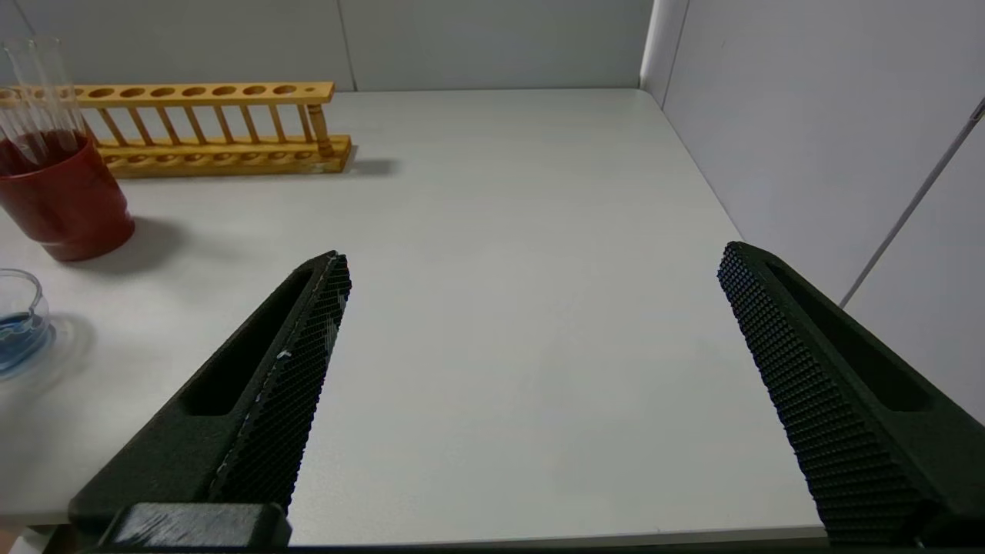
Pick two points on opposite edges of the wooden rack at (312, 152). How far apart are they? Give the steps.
Real span ≈ 9.9 cm
Opposite edges: (212, 84), (213, 175)
Span in the image = √((213 - 212)² + (175 - 84)²) = 91 px
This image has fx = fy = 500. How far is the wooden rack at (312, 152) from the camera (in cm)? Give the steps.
Distance = focal length × real span / span in the image = 500 × 9.9 / 91 = 54.4 cm
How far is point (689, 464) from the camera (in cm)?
32.4
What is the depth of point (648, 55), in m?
0.755
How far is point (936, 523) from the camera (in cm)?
6.5
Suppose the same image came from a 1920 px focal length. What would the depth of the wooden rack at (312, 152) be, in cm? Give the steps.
Distance = focal length × real span / span in the image = 1920 × 9.9 / 91 = 208.9 cm
